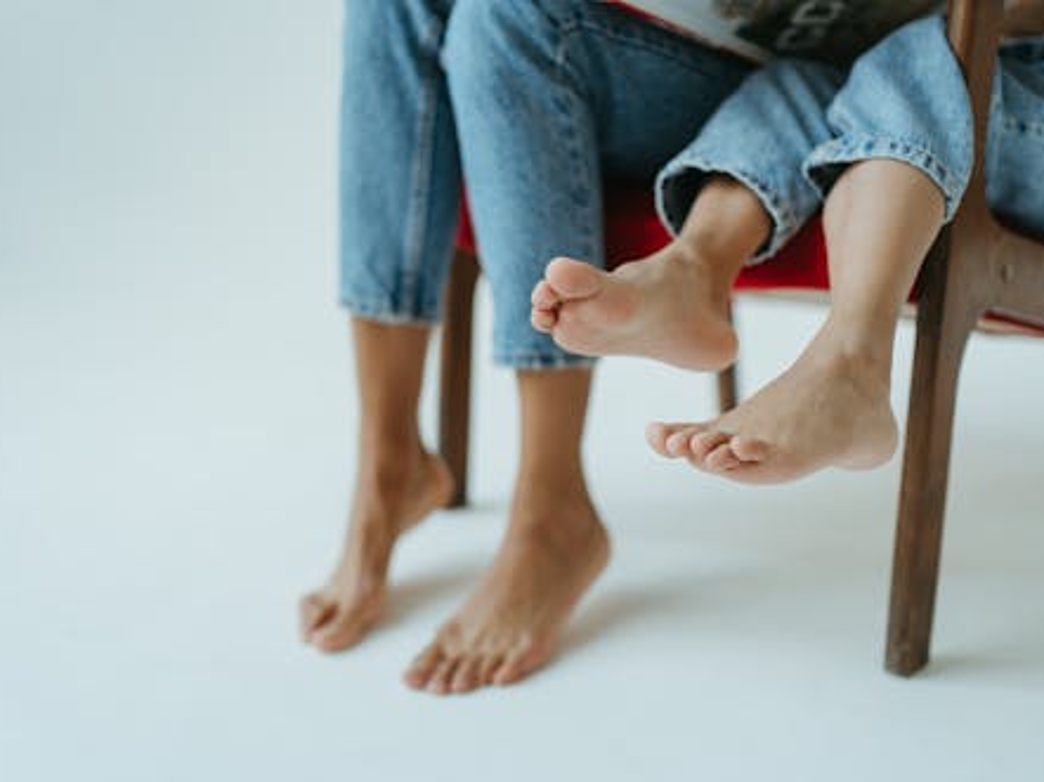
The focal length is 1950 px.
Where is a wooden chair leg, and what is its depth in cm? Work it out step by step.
Position in the image: (929, 461)
Edge pixels: (901, 674), (957, 258)
Span in pixels = sqrt((957 - 901)**2 + (674 - 258)**2) = 420 px
Actual span ~ 35.0 cm
Distance = focal length * actual span / span in pixels = 1950 * 35.0 / 420 = 162.5 cm
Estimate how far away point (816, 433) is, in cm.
143.4
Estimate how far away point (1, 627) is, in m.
1.71
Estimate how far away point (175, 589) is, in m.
1.80
